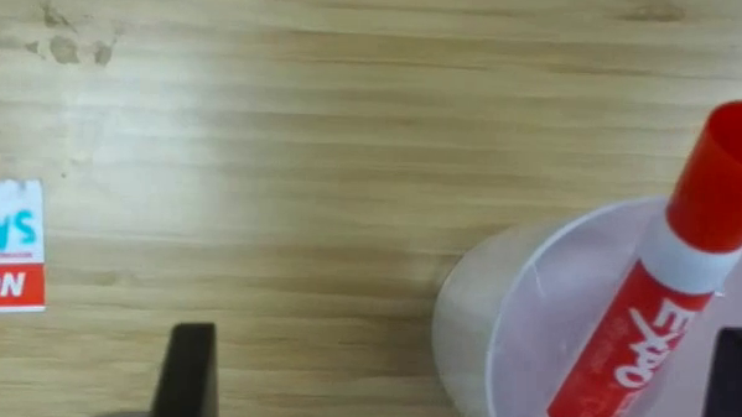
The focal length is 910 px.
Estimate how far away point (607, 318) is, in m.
0.194
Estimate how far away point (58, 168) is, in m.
0.265
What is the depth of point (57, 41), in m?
0.264
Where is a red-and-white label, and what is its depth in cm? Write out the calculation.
Position in the image: (637, 337)
Endpoints: (592, 334), (653, 374)
Size in the image = √((653 - 592)² + (374 - 334)²) = 73 px
Real size ≈ 1.5 cm
Depth = focal length · real size / size in the image = 910 · 1.5 / 73 = 18.7 cm
